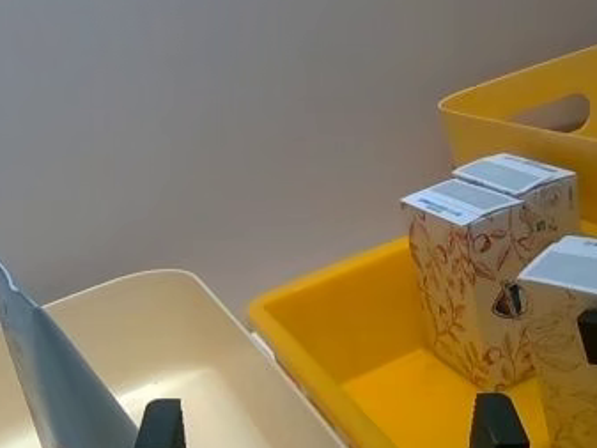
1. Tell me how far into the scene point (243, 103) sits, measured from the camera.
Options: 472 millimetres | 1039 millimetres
472 millimetres
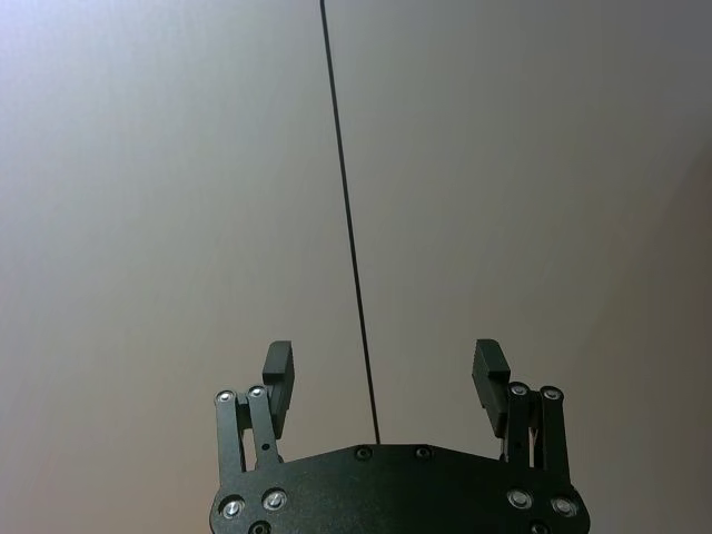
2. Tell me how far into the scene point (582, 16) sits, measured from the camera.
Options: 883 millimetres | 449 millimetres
449 millimetres
